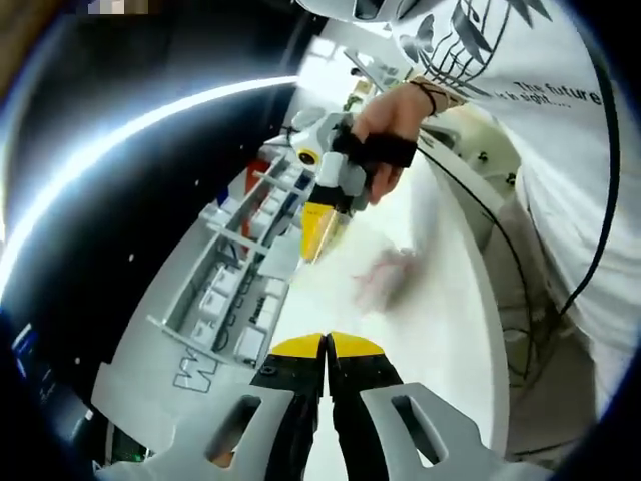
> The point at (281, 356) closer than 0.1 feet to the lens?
No.
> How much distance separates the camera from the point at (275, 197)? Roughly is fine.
12 feet.
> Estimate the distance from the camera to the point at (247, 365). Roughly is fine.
7 feet.
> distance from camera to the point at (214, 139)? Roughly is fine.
10 feet.
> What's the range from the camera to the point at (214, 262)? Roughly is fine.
10 feet.
